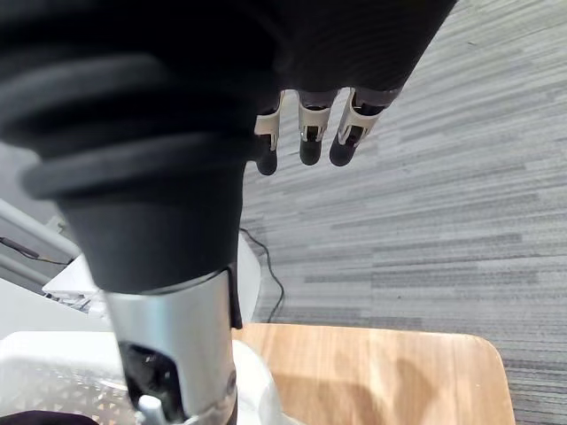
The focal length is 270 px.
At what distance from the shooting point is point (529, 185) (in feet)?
2.168

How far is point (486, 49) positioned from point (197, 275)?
141.9cm

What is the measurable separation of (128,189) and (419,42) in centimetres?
7.5

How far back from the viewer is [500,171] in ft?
2.372

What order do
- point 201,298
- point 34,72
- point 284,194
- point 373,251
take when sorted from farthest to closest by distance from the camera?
point 284,194 > point 373,251 > point 201,298 > point 34,72

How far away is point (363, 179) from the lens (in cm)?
94.6

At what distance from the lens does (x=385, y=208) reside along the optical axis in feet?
2.746

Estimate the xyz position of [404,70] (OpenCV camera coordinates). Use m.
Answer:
(0.038, -0.045, 0.078)

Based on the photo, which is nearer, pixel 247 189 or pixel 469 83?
pixel 469 83

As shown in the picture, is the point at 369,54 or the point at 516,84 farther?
the point at 516,84

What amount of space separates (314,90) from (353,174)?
0.956 meters

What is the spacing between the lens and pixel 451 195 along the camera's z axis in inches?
29.80

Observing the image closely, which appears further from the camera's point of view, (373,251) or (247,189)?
(247,189)

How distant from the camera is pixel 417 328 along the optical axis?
60.5 cm

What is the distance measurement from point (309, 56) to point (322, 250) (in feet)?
2.732

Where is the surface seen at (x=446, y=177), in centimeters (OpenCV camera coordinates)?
(50.8, -13.3, 79.7)

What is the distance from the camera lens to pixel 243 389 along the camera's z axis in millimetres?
140

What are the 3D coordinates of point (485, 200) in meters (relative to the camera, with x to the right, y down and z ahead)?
(0.549, -0.056, 0.699)

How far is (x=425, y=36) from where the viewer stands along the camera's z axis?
6.7 cm

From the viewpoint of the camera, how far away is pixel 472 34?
109.7 cm

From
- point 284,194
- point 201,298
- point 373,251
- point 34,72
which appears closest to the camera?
point 34,72

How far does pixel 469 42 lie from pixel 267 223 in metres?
1.111

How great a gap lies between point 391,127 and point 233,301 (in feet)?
3.688
